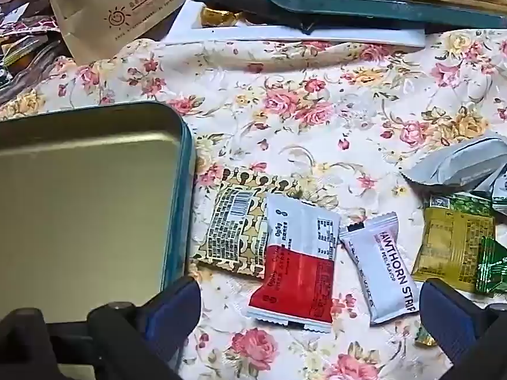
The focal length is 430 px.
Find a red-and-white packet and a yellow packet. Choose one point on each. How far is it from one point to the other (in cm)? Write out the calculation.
Red-and-white packet: pixel (298, 262), depth ≈ 23.5 cm
Yellow packet: pixel (454, 245), depth ≈ 24.4 cm
Gap across the image ≈ 9.2 cm
Depth gap = 24.4 - 23.5 = 0.9 cm
Straight-line distance = √(gap across the image² + depth gap²) = √(9.2² + 0.9²) = 9.2 cm
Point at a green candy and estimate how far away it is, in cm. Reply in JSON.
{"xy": [506, 271], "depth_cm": 22.4}
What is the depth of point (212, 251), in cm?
25.0
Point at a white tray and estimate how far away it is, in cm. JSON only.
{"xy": [303, 33], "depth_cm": 34.9}
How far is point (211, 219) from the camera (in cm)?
25.5
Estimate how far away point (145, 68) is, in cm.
32.9
